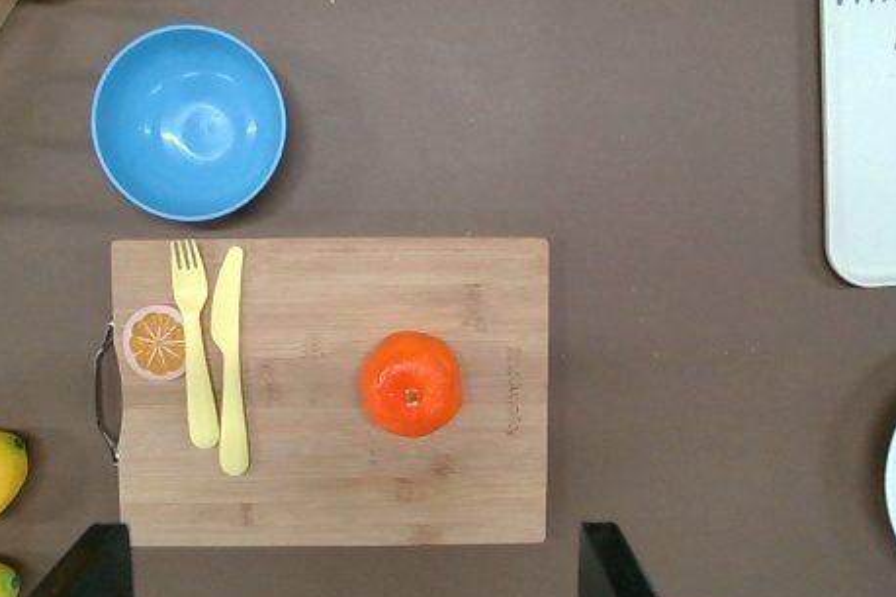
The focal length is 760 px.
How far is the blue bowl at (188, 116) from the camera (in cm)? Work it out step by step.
Real span ≈ 13.5 cm
Opposite edges: (188, 26), (188, 220)
Apparent span = 220 - 26 = 194 px
Depth = focal length × real span / apparent span = 760 × 13.5 / 194 = 52.9 cm
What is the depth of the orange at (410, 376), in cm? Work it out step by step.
Real span ≈ 7.2 cm
Opposite edges: (410, 331), (410, 435)
Apparent span = 435 - 331 = 104 px
Depth = focal length × real span / apparent span = 760 × 7.2 / 104 = 52.6 cm
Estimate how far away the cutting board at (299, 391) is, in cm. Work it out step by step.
Real span ≈ 32.3 cm
Opposite edges: (122, 391), (546, 391)
Apparent span = 546 - 122 = 424 px
Depth = focal length × real span / apparent span = 760 × 32.3 / 424 = 57.9 cm
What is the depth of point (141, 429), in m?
0.575
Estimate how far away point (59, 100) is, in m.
0.572
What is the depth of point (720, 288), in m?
0.588
